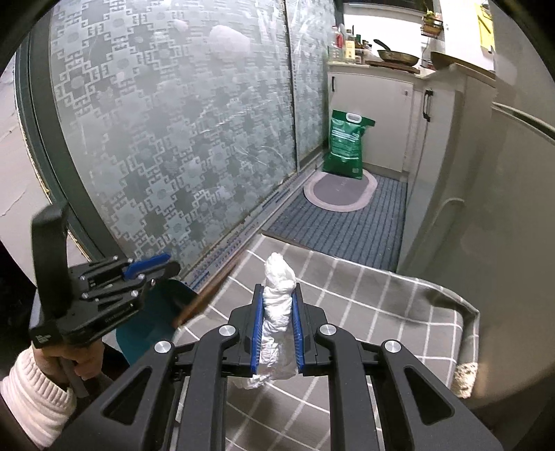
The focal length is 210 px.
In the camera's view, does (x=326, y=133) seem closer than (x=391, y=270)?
No

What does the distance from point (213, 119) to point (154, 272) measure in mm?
519

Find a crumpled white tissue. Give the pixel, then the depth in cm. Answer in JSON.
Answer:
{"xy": [277, 305], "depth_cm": 10.5}

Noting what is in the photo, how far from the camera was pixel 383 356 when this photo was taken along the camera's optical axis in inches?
2.40

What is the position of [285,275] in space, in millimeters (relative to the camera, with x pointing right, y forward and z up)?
(5, 114, -22)

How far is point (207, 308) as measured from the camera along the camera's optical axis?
211mm

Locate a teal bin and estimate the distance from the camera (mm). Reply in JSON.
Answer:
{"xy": [153, 322], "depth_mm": 452}

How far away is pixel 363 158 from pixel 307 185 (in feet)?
1.562

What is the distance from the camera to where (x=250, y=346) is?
72 millimetres

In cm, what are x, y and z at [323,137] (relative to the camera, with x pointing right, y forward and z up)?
(32.9, 138.6, 69.0)

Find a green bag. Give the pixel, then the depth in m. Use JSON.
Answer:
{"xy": [344, 145], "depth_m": 1.189}

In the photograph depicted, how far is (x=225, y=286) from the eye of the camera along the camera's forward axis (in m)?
0.228

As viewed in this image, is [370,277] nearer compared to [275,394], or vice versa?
[275,394]

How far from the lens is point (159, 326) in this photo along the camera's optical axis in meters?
0.473

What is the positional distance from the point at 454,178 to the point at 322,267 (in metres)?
0.397

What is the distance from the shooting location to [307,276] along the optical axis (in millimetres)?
242

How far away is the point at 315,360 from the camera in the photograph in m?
0.065

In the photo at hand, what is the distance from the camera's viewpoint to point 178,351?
0.067m

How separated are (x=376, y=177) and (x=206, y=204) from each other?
44.48 inches
